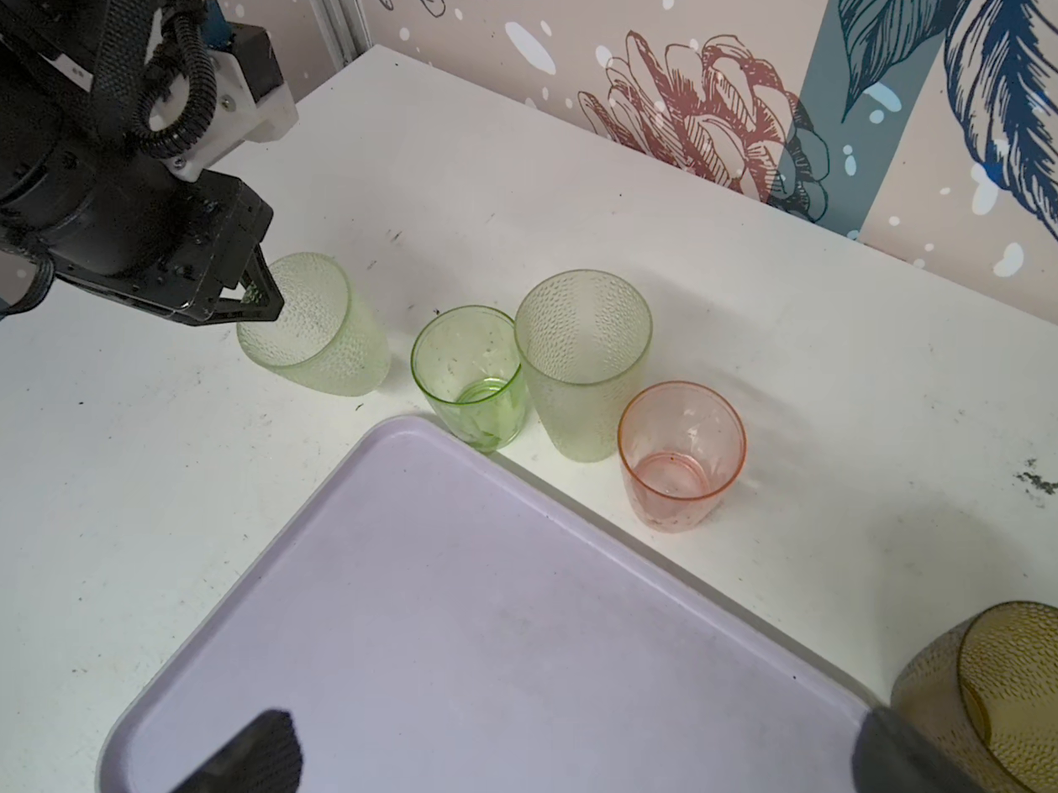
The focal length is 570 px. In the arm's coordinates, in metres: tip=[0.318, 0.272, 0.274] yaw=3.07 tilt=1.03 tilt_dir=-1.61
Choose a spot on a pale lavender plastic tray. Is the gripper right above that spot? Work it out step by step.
Pale lavender plastic tray: at (571, 748)
Where the gripper would land: (599, 776)
Gap right in the image ≈ -0.015 m
Gap up in the image ≈ 0.013 m
Image right, in the arm's axes = (cos(yaw), sin(yaw)) = (cos(3.07), sin(3.07)) = (-0.997, 0.072)
Image up, in the arm's axes = (-sin(yaw), cos(yaw)) = (-0.072, -0.997)
Move = gap right × image right + gap up × image up = -0.015 × (-0.997, 0.072) + 0.013 × (-0.072, -0.997) = (0.014, -0.014) m
Goal = tip + move = (0.318, 0.272) + (0.014, -0.014) = (0.332, 0.258) m
Distance to move = √(0.014² + (-0.014)²) = 0.01980 m
Lined up (within 0.02 m)? 0.01980 < 0.02, so yes
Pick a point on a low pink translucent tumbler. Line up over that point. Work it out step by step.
Low pink translucent tumbler: at (683, 439)
Where the gripper would land: (599, 776)
Gap right in the image ≈ 0.062 m
Gap up in the image ≈ 0.184 m
Image right, in the arm's axes = (cos(yaw), sin(yaw)) = (cos(3.07), sin(3.07)) = (-0.997, 0.072)
Image up, in the arm's axes = (-sin(yaw), cos(yaw)) = (-0.072, -0.997)
Move = gap right × image right + gap up × image up = 0.062 × (-0.997, 0.072) + 0.184 × (-0.072, -0.997) = (-0.075, -0.179) m
Goal = tip + move = (0.318, 0.272) + (-0.075, -0.179) = (0.243, 0.093) m
Distance to move = √((-0.075)² + (-0.179)²) = 0.194 m
Lined up before the move (within 0.02 m)? 0.194 ≥ 0.02, so no
